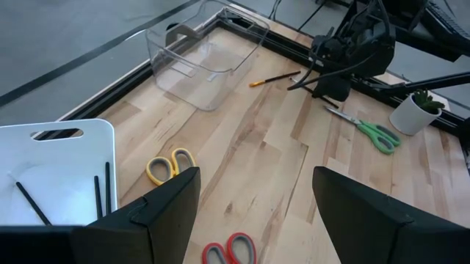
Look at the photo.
how much distance between gripper fingers and the white bin at pixel (59, 161)
36 cm
